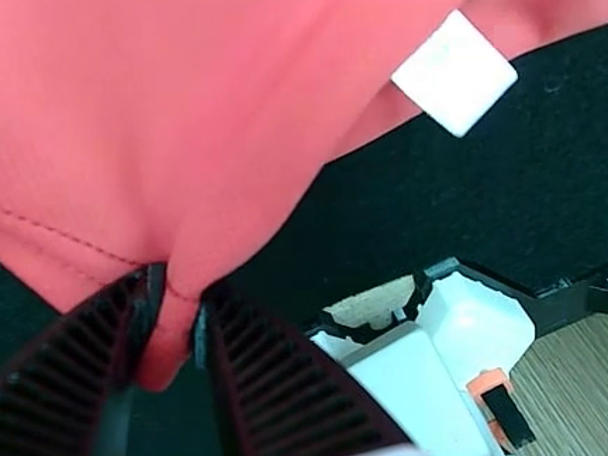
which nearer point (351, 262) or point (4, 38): point (4, 38)
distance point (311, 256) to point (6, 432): 5 inches
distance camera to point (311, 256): 8 inches
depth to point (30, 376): 4 inches
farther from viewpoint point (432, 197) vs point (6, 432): point (432, 197)
